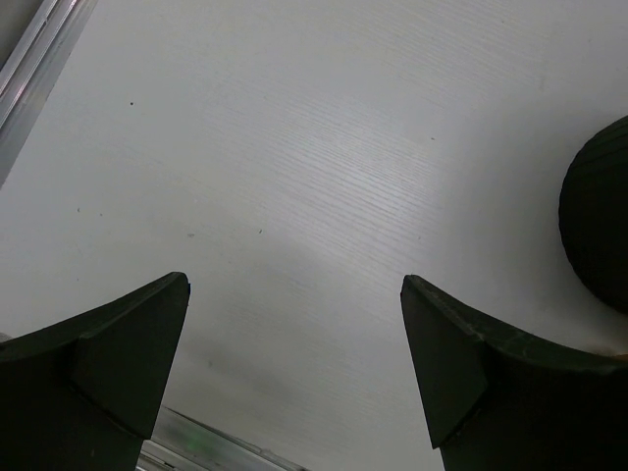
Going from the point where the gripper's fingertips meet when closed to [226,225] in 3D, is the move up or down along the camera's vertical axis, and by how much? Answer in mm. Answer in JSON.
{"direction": "up", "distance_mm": 28}

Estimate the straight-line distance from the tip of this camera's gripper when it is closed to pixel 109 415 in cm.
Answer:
7.5

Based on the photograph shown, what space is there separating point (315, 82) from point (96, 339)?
28.8 centimetres

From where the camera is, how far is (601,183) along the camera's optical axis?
0.295 m

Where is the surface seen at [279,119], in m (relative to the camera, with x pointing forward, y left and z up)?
(0.321, 0.023, 0.100)

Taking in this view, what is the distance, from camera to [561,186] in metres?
0.330

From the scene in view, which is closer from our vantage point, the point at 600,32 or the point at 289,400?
the point at 289,400

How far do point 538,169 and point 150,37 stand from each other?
348 mm

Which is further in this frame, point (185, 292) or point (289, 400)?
point (289, 400)

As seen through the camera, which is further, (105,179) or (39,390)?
(105,179)

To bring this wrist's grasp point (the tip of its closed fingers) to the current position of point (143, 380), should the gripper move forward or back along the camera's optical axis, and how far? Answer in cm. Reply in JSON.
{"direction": "back", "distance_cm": 3.8}

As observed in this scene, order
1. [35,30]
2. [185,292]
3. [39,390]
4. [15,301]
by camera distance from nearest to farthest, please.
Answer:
[39,390] → [185,292] → [15,301] → [35,30]

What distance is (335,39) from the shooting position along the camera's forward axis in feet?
1.068

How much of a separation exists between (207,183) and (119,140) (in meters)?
0.081

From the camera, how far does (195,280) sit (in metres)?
0.313

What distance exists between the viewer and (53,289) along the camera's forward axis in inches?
12.10

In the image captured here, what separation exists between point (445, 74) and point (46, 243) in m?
0.362

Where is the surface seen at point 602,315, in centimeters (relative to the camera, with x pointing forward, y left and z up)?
(32.8, -25.5, -6.6)

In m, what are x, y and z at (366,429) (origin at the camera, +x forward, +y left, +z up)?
(0.315, -0.049, -0.156)

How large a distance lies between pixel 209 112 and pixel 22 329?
231 millimetres

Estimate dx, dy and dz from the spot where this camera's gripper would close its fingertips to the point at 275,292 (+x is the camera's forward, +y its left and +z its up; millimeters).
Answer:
(166, 20, -27)

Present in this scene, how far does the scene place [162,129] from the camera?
316mm

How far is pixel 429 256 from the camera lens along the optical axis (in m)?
0.323

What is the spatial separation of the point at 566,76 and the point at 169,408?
440 millimetres

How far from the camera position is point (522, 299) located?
32.5 centimetres

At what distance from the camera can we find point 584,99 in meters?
0.333

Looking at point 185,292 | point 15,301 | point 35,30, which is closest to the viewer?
point 185,292
